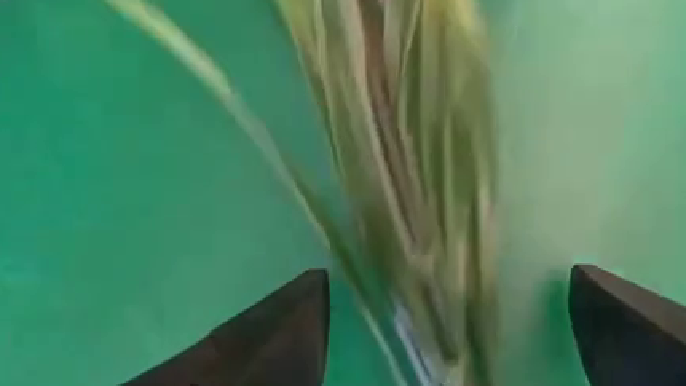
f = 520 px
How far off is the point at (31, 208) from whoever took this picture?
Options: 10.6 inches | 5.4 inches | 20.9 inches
5.4 inches
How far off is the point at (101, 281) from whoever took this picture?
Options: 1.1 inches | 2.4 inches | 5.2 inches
5.2 inches
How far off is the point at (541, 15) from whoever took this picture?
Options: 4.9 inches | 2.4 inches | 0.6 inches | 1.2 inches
4.9 inches
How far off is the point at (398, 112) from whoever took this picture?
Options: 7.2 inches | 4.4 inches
4.4 inches
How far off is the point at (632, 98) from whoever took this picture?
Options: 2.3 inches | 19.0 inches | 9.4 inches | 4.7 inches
4.7 inches
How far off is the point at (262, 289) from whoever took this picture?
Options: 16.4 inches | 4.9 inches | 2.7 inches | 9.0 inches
4.9 inches
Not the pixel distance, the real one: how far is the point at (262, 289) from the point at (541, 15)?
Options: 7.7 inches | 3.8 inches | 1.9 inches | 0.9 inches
3.8 inches
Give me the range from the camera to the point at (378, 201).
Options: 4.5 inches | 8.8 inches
4.5 inches
